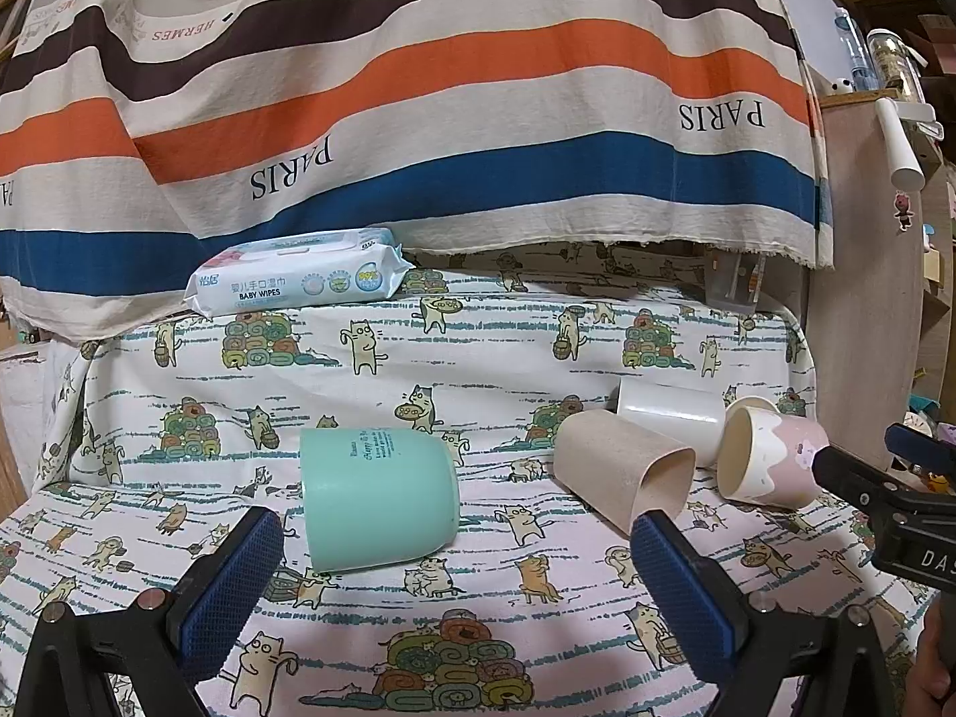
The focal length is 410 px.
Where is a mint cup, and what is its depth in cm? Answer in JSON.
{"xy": [379, 489], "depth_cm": 21.7}
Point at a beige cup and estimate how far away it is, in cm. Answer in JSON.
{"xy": [625, 468], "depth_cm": 26.3}
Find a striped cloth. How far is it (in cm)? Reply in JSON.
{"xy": [196, 99], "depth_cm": 28.0}
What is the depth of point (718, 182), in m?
0.369
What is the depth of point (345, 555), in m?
0.213
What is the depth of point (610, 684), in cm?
15.5
